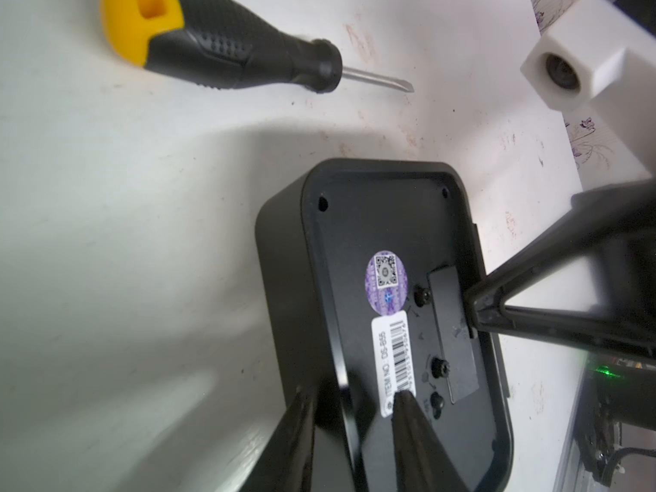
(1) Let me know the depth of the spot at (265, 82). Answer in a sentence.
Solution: The spot at (265, 82) lies at roughly 11.4 centimeters from the camera.
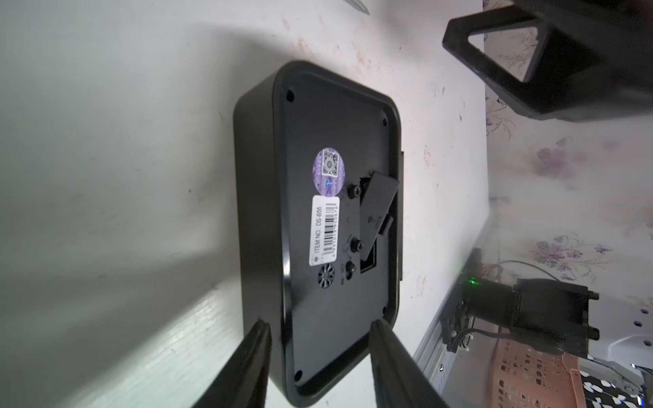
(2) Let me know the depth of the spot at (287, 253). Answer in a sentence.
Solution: The spot at (287, 253) lies at roughly 9.3 centimeters from the camera.
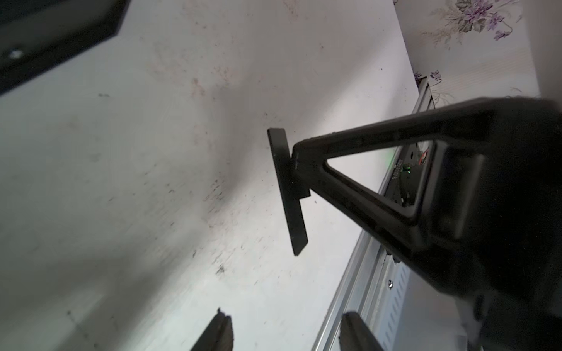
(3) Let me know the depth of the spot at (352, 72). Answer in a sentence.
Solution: The spot at (352, 72) lies at roughly 29.9 centimeters from the camera.
